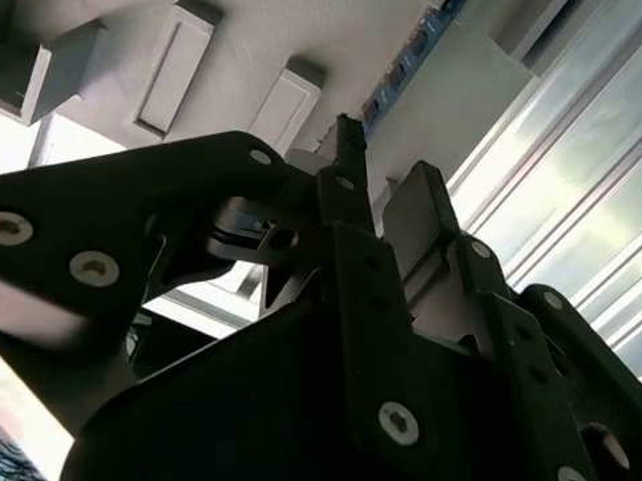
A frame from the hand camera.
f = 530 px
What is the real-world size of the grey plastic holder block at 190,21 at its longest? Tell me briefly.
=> close to 5.7 cm
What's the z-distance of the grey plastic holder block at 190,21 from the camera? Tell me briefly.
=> Maybe 19.7 cm.
